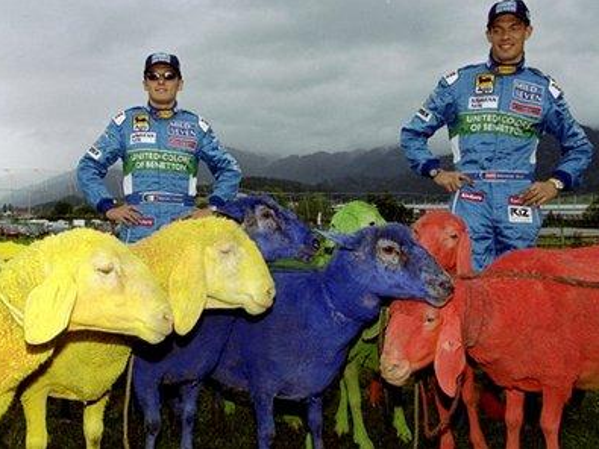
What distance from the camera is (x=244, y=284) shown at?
4.63 meters

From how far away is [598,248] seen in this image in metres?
5.37

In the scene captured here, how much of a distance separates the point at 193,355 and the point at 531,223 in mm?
2875

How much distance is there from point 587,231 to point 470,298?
2657 cm

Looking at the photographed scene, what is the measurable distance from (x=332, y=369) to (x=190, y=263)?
1.36 meters

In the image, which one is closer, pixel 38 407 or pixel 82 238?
pixel 82 238

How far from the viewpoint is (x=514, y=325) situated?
4.57m

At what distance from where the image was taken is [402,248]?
458 cm

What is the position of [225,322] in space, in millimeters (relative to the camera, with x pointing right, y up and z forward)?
(-558, -733, 5416)

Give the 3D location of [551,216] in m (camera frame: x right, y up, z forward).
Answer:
(13.09, 0.43, 38.54)

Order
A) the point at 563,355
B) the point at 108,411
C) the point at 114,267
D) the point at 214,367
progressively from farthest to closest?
the point at 108,411
the point at 214,367
the point at 563,355
the point at 114,267

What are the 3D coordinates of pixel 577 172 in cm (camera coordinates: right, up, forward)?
(228, 43, 611)

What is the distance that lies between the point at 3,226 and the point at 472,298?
4091 cm

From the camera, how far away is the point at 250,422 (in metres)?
7.71

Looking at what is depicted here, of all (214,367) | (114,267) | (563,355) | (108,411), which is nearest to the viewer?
(114,267)

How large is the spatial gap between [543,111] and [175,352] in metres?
3.55

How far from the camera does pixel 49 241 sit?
12.9ft

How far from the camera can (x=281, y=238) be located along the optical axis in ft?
19.8

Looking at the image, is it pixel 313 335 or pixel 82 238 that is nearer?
pixel 82 238

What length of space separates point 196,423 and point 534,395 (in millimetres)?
3430

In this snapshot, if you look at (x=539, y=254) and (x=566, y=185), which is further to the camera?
(x=566, y=185)

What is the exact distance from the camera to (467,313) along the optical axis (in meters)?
4.48

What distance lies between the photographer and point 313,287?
5289mm
